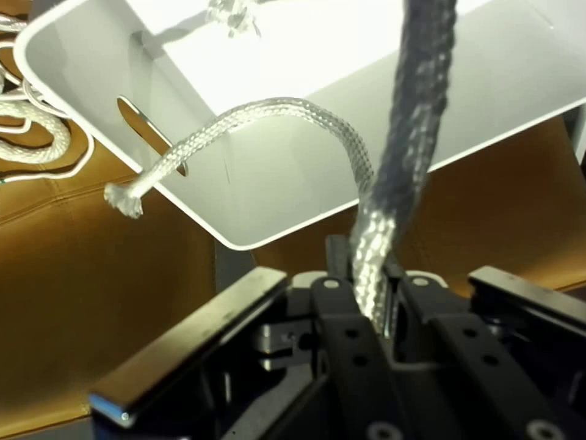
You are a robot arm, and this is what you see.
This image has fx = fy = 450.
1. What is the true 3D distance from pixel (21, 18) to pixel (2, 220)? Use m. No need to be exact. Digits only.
0.30
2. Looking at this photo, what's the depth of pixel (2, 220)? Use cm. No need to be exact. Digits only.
58
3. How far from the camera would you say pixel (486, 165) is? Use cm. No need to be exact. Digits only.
51
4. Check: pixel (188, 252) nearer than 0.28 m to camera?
No.
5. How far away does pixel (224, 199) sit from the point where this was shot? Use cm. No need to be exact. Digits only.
45
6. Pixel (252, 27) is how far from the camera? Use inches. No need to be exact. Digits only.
17
